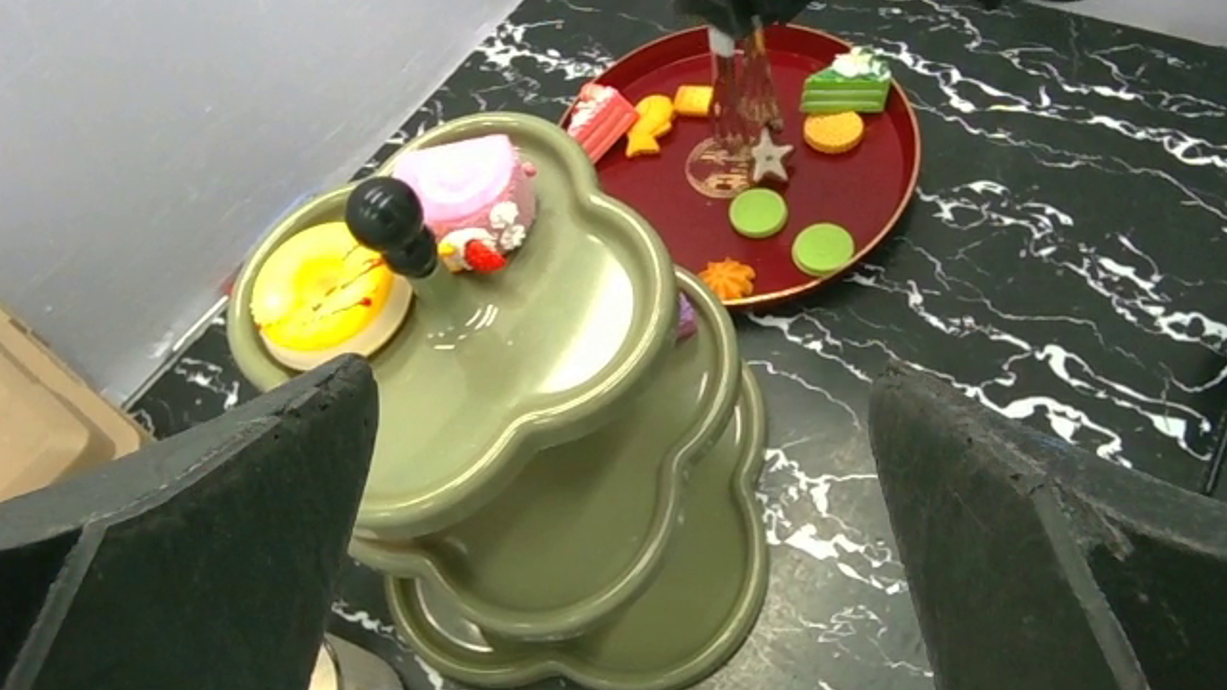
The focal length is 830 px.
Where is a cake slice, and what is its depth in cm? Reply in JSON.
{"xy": [848, 89], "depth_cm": 67.1}
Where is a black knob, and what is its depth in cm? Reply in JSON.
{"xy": [386, 223], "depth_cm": 30.7}
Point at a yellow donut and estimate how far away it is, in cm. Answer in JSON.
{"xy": [328, 301], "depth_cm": 34.6}
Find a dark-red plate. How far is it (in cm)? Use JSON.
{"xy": [848, 186], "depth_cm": 65.7}
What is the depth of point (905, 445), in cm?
12.9
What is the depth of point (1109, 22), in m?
0.709
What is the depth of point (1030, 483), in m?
0.090
